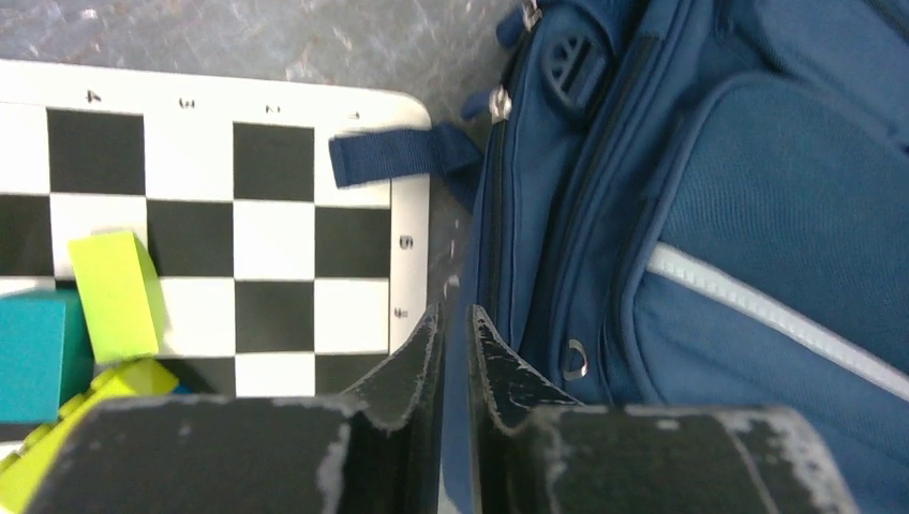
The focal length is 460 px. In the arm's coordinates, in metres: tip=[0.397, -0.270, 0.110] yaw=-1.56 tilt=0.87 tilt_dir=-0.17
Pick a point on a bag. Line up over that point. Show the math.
Bag: pixel (686, 275)
Spot straight below the gripper: (419, 289)
Error right in the picture: about 0.081 m
Error up in the picture: about 0.012 m
Picture right, in the arm's axes = (cos(yaw), sin(yaw)) = (cos(-1.56), sin(-1.56)) = (0.011, -1.000)
Picture up, in the arm's axes = (-sin(yaw), cos(yaw)) = (1.000, 0.011)
Move = error right * picture right + error up * picture up = 0.081 * (0.011, -1.000) + 0.012 * (1.000, 0.011) = (0.013, -0.081) m
Goal = tip + move = (0.397, -0.270) + (0.013, -0.081) = (0.410, -0.351) m
Length of the move = sqrt(0.013^2 + (-0.081)^2) = 0.082 m
Lined up before the move (within 0.02 m)? 0.082 >= 0.02, so no
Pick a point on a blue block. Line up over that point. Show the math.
Blue block: pixel (45, 347)
Spot straight below the gripper: (419, 289)
Error right in the picture: about -0.154 m
Error up in the picture: about -0.017 m
Picture right, in the arm's axes = (cos(yaw), sin(yaw)) = (cos(-1.56), sin(-1.56)) = (0.011, -1.000)
Picture up, in the arm's axes = (-sin(yaw), cos(yaw)) = (1.000, 0.011)
Move = error right * picture right + error up * picture up = -0.154 * (0.011, -1.000) + (-0.017) * (1.000, 0.011) = (-0.019, 0.154) m
Goal = tip + move = (0.397, -0.270) + (-0.019, 0.154) = (0.378, -0.116) m
Length of the move = sqrt((-0.019)^2 + 0.154^2) = 0.155 m
Lined up before the move (within 0.02 m)? 0.155 >= 0.02, so no
